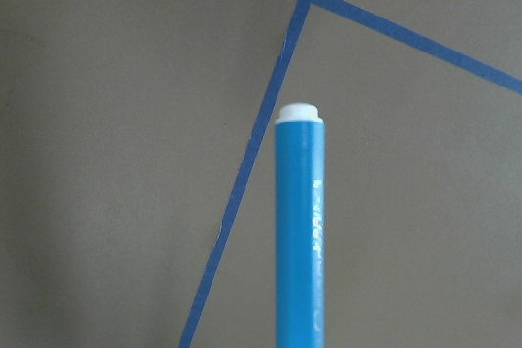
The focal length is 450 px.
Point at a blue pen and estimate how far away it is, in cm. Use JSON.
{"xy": [299, 130], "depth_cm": 12.7}
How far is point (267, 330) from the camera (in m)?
0.422
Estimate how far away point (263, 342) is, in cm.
42.7
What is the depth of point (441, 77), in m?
0.366
